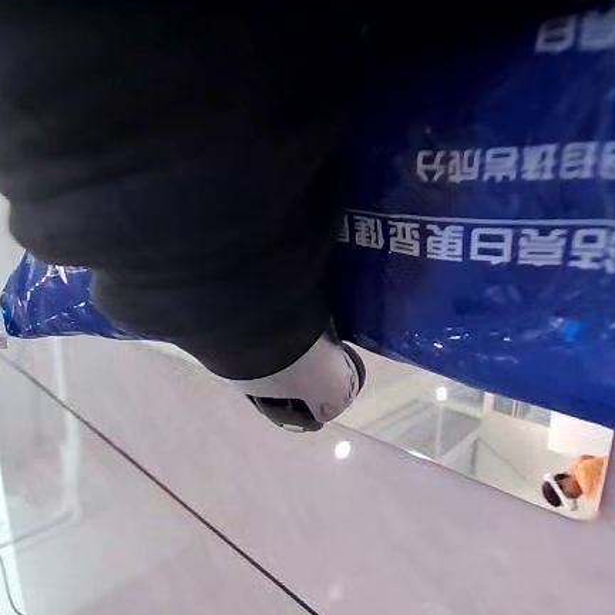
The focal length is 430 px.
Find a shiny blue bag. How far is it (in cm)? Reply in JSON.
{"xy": [563, 234], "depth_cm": 5.6}
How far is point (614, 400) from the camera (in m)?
0.06
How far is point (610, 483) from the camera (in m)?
0.21
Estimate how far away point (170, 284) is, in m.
0.06
